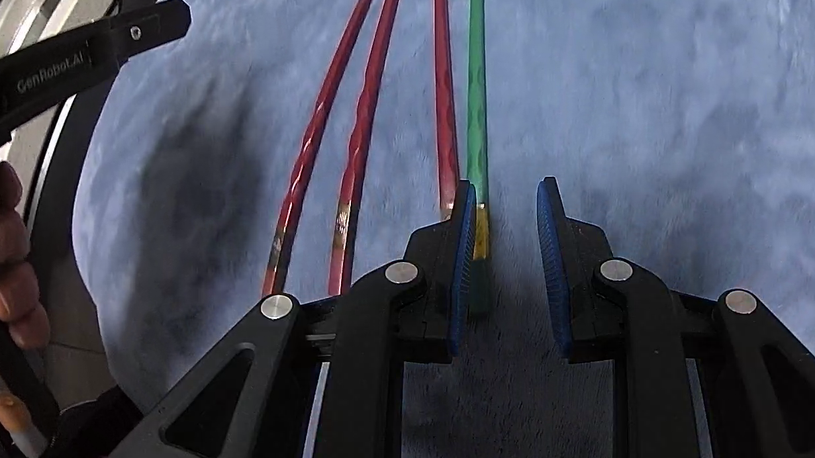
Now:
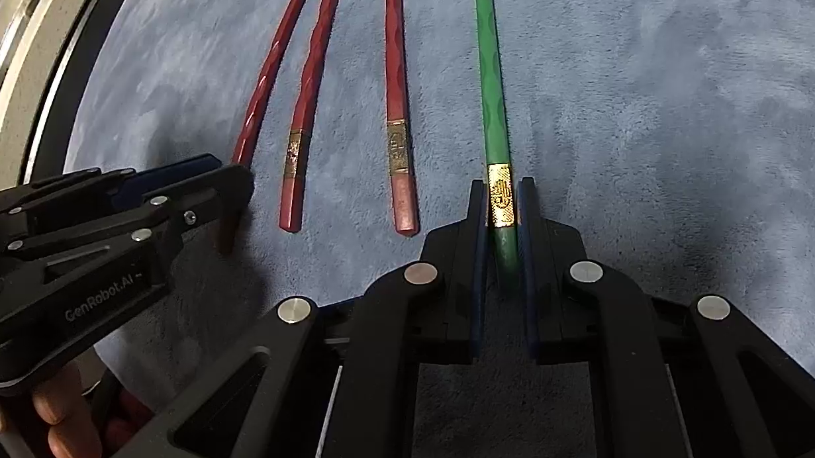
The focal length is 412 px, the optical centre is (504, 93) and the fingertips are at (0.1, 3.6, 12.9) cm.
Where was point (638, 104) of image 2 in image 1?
[680, 199]
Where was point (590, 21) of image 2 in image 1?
[639, 114]
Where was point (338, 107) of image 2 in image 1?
[388, 180]
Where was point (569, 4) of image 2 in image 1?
[619, 95]
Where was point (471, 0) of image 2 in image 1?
[523, 81]
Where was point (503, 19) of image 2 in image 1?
[555, 106]
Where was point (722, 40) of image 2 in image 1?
[759, 136]
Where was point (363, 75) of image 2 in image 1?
[414, 150]
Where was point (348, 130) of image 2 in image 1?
[400, 204]
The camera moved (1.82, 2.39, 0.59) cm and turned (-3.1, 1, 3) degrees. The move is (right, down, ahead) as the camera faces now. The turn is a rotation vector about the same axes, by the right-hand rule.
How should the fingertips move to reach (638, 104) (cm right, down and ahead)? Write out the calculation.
In image 1: (680, 199)
Lens distortion: too large to triangulate
Depth by eye ~ 13.3 cm
Right of the camera ~ 4.5 cm
Down from the camera ~ 0.4 cm
Offset = (right, down, depth) - fingertips = (4.5, 0.4, 13.3) - (0.1, 3.6, 12.9) = (4.4, -3.2, 0.4) cm
Is that point where the fingertips would close? no
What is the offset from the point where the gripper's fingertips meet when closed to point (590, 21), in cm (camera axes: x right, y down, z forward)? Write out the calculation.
In image 1: (639, 114)
Lens distortion: small
With the camera's turn undone = (639, 114) rotated by (3.1, -1, -3) degrees = (631, 85)
Disparity in y = 85 - 21 = 64 px
Pixels from centre = 85 - 93 = -8 px
Depth = (focal length * move down - pixels from centre * move ahead) / disparity = (412 * 2.39 - (-8) * 0.59) / 64 = (984.68 - (-4.72)) / 64 = 989.4 / 64 = 15.5 cm
Right of the camera = (x - centre x) * depth / focal length = (590 - 504) * 15.5 / 412 = 3.2 cm
Down from the camera = (y - centre y) * depth / focal length = (21 - 93) * 15.5 / 412 = -2.7 cm
Offset = (right, down, depth) - fingertips = (3.2, -2.7, 15.5) - (0.1, 3.6, 12.9) = (3.1, -6.3, 2.6) cm
Is that point where the fingertips would close? no
